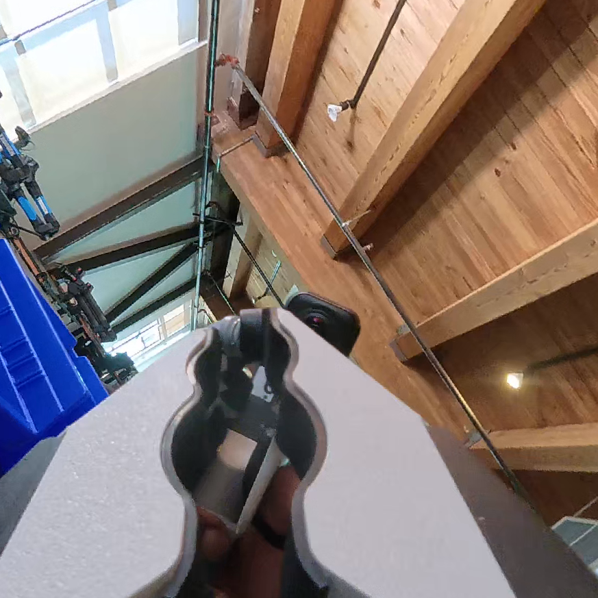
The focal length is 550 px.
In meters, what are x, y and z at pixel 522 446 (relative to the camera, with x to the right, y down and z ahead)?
(1.701, 1.171, 4.333)

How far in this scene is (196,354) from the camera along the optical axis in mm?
114

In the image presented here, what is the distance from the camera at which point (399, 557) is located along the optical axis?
70mm

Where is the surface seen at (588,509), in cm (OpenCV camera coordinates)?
(218.8, 164.0, 426.8)

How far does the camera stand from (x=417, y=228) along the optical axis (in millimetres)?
4657

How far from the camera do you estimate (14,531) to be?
0.227 feet

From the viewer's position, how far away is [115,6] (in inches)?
152.80

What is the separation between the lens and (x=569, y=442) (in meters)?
3.905

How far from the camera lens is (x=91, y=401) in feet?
1.500

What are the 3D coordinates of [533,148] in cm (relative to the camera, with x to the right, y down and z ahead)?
(127.2, -78.8, 337.2)

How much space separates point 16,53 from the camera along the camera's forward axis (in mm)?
3630

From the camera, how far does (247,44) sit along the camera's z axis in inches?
187.14

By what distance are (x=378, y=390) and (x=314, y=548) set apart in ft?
0.132
